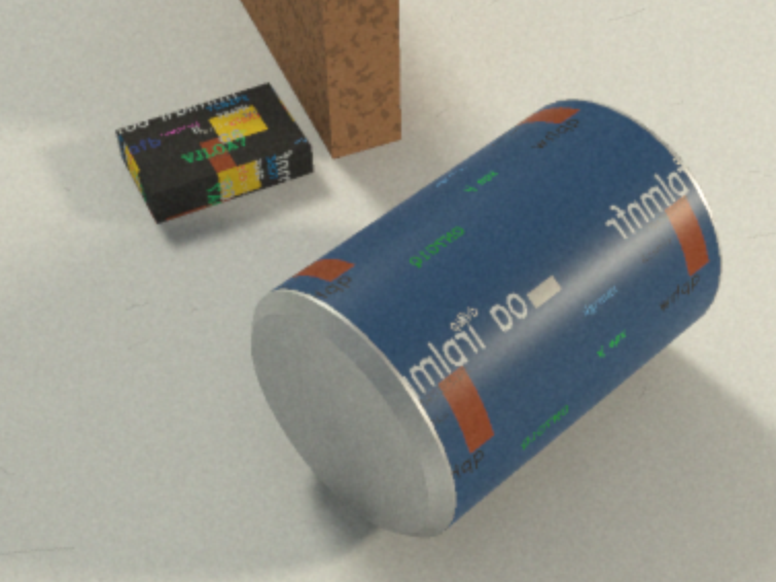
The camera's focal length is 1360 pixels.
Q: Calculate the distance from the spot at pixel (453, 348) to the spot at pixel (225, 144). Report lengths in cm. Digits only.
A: 16.3
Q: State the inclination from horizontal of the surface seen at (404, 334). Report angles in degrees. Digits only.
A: 19
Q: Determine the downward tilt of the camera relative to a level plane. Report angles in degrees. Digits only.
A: 47
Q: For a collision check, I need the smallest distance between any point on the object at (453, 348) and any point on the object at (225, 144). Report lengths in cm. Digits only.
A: 7.2
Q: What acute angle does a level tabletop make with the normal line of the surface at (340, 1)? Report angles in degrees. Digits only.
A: 0
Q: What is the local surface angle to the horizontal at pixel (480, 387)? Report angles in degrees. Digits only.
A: 52
